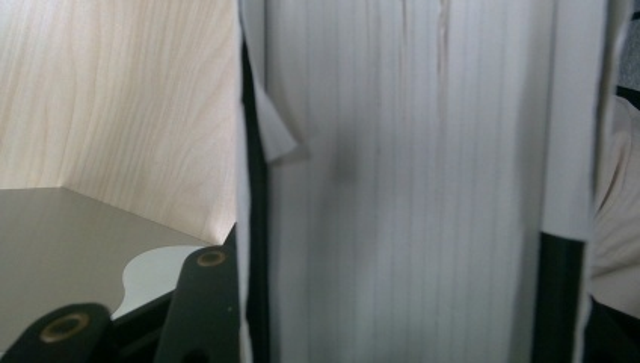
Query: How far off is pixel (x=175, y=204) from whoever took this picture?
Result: The camera is 25.2 cm from pixel (x=175, y=204).
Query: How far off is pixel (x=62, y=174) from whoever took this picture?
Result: The camera is 25.3 cm from pixel (x=62, y=174).
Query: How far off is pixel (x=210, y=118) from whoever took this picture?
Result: The camera is 24.9 cm from pixel (x=210, y=118).
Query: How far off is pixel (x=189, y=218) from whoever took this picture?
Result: The camera is 25.2 cm from pixel (x=189, y=218).
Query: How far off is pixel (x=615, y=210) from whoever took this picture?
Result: The camera is 29.9 cm from pixel (x=615, y=210).
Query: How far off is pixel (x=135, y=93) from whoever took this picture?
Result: The camera is 25.0 cm from pixel (x=135, y=93).
